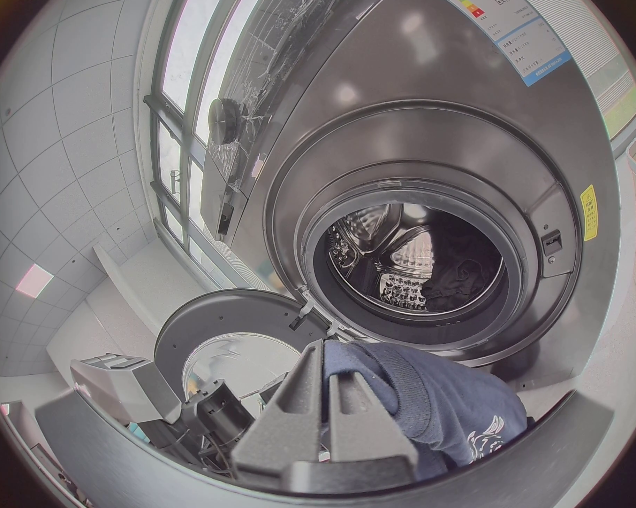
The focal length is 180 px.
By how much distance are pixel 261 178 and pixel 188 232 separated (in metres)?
2.872

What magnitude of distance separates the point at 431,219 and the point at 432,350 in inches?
12.19

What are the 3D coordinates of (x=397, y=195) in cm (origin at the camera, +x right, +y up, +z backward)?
(7.4, 5.4, -15.4)

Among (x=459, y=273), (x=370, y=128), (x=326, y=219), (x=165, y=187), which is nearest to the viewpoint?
(x=370, y=128)

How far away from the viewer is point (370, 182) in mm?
164

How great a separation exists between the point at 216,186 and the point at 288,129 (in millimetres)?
181

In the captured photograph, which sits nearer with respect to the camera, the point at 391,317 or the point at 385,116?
the point at 385,116

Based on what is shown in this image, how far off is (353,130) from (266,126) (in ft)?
0.307

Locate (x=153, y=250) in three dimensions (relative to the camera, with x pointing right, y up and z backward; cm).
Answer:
(-326.4, 4.0, -284.4)

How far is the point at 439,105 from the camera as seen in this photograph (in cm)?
9.0

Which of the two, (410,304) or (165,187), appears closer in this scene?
(410,304)

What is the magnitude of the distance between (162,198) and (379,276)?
311.7cm

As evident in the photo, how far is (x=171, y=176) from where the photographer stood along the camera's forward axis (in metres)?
1.705

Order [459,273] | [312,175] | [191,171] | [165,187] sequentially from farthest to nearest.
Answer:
[165,187], [191,171], [459,273], [312,175]

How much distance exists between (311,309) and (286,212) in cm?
22.4

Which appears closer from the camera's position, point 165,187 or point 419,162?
point 419,162

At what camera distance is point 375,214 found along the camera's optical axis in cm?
49.1

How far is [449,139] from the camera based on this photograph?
0.341ft

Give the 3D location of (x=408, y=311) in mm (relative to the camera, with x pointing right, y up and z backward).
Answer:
(202, -130, -369)

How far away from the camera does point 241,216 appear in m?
0.297

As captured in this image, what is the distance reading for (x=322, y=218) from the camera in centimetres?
22.0

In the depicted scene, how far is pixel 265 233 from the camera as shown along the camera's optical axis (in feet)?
0.968

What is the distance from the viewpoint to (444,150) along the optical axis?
0.112 metres
